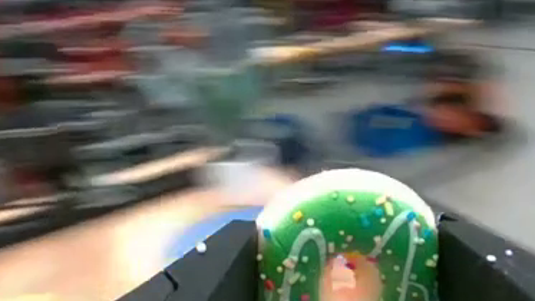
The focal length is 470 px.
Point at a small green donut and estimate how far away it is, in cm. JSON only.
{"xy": [347, 222], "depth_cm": 9.3}
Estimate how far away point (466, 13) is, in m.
4.88
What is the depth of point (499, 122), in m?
3.13
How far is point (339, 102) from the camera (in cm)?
398.7
